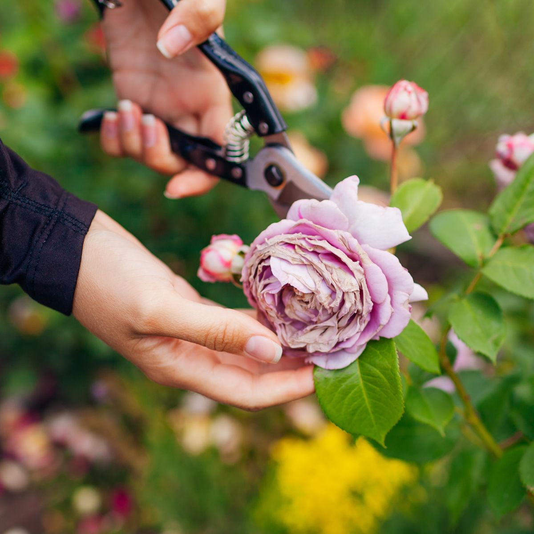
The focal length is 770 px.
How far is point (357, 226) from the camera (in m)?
0.273
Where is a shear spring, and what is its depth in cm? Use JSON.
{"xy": [237, 138], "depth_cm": 34.9}
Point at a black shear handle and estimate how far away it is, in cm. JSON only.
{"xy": [184, 148], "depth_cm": 39.1}
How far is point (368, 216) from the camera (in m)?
0.271
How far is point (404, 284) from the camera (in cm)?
26.8
